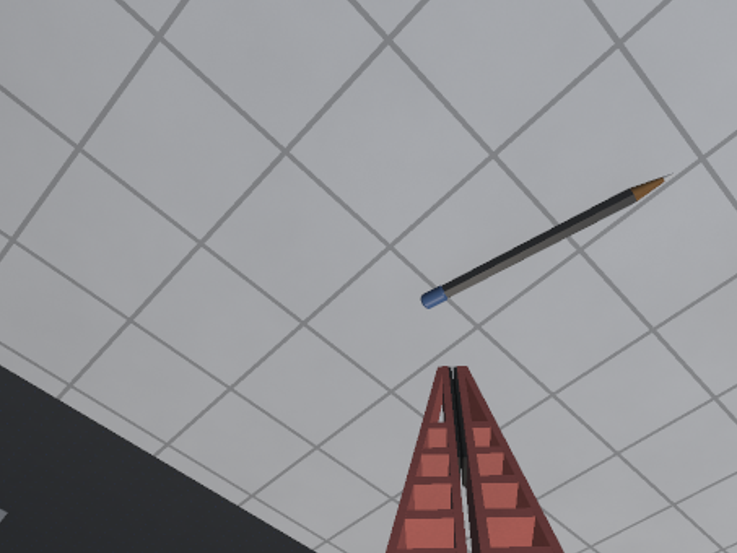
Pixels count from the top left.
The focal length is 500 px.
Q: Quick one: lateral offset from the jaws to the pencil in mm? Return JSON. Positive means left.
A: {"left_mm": -37}
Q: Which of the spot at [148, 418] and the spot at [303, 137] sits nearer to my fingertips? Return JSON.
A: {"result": "spot at [303, 137]"}
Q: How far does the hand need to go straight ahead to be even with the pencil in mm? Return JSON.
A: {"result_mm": 43}
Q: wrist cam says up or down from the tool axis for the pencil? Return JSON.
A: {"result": "up"}
